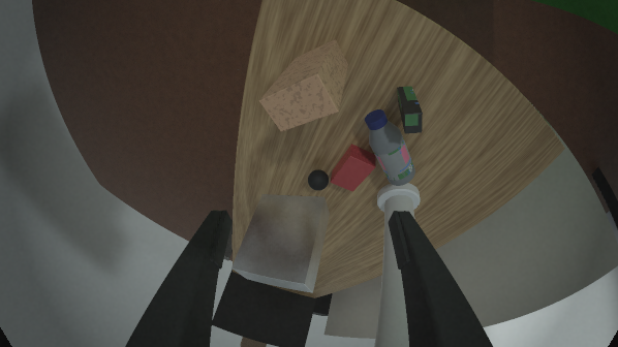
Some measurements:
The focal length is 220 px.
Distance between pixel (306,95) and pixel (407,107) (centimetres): 13
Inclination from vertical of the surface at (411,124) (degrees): 90
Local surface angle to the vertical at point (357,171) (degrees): 90
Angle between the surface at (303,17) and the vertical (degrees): 90
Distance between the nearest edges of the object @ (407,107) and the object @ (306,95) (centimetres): 7
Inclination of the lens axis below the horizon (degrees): 41
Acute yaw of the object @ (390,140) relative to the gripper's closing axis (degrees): 57
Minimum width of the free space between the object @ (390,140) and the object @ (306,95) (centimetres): 7
